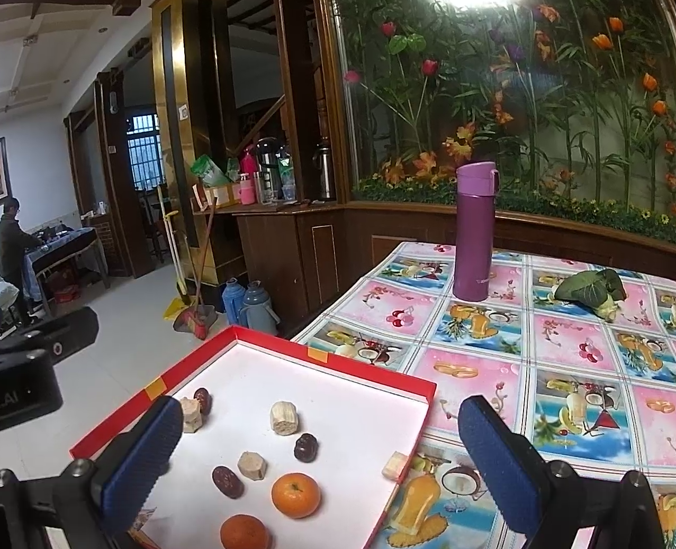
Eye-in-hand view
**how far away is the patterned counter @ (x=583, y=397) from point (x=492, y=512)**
That's roughly 18.7 centimeters.

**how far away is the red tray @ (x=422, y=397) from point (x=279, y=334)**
That's roughly 169.6 centimeters.

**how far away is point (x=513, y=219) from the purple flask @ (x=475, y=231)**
That's roughly 90.6 centimeters.

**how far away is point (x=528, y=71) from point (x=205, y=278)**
That's roughly 230.5 centimeters.

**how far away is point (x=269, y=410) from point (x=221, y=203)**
That's roughly 182.9 centimeters.

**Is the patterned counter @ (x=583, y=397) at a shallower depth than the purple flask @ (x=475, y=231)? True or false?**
True

